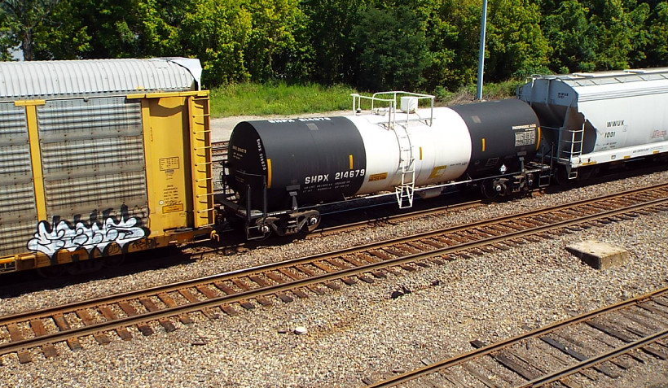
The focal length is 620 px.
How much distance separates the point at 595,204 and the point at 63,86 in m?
14.8

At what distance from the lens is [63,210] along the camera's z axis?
11368 mm

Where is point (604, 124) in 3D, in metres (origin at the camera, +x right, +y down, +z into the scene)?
(8.42, -2.18, 19.86)

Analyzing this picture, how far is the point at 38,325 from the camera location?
10343mm

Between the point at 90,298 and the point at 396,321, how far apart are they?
5.67 meters

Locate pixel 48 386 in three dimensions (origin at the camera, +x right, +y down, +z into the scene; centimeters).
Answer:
(-406, 274, 868)

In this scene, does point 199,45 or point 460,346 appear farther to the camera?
point 199,45

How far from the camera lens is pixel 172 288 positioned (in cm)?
1198

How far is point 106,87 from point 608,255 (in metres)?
11.0

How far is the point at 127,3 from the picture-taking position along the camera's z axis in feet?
128

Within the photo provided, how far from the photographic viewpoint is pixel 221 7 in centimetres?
4043

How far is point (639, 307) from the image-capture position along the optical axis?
11.8 metres

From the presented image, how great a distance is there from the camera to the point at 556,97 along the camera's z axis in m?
19.7

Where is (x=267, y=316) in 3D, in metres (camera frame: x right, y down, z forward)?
(-1.19, 2.19, 11.11)

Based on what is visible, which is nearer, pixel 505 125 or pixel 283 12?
pixel 505 125

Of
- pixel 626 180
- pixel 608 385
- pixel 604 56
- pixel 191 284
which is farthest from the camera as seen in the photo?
pixel 604 56

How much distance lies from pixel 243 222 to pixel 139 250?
336 cm

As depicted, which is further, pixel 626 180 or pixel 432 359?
pixel 626 180

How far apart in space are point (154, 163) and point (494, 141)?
31.8 ft

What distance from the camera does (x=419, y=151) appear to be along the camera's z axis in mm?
16069

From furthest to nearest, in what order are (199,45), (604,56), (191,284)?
(604,56) > (199,45) > (191,284)

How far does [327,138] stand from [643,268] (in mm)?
7521

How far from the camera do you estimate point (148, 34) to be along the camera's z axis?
129 ft
